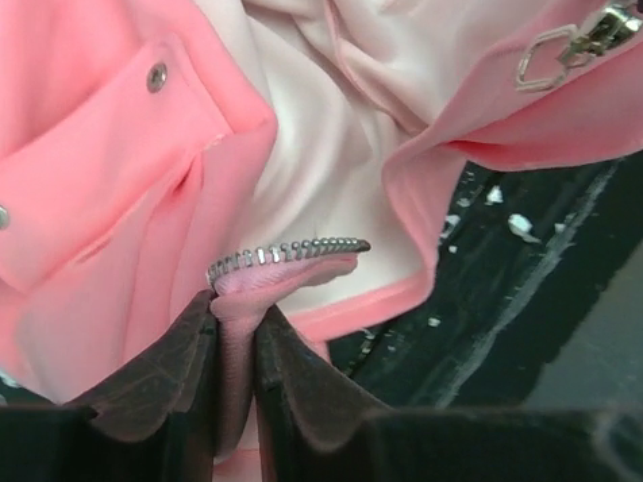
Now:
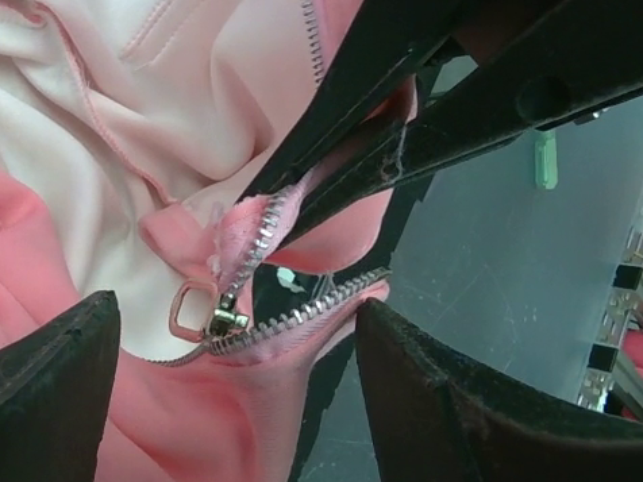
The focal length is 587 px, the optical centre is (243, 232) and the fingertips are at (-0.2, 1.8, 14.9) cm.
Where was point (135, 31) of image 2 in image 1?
out of view
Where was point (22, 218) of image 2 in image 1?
[248, 132]
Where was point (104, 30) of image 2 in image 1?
out of view
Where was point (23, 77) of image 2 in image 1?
[298, 30]
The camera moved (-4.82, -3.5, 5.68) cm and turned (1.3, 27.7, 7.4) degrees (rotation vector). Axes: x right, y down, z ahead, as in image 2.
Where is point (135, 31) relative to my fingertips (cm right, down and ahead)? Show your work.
Match in image 1: out of view, so can't triangulate
Estimated depth ≈ 27.8 cm
Right of the camera = (x - centre x) × depth / focal length = (135 - 243) × 27.8 / 587 = -5.1 cm
Down from the camera = (y - centre y) × depth / focal length = (31 - 232) × 27.8 / 587 = -9.5 cm
Offset = (right, down, depth) - fingertips = (-5.1, -9.5, 27.8) - (-0.2, 1.8, 14.9) = (-4.9, -11.3, 12.9) cm
Between the fingers? no
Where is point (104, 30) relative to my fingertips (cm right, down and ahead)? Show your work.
Match in image 1: out of view, so can't triangulate
Estimated depth ≈ 26.3 cm
Right of the camera = (x - centre x) × depth / focal length = (104 - 243) × 26.3 / 587 = -6.2 cm
Down from the camera = (y - centre y) × depth / focal length = (30 - 232) × 26.3 / 587 = -9.1 cm
Offset = (right, down, depth) - fingertips = (-6.2, -9.1, 26.3) - (-0.2, 1.8, 14.9) = (-6.0, -10.9, 11.4) cm
Between the fingers? no
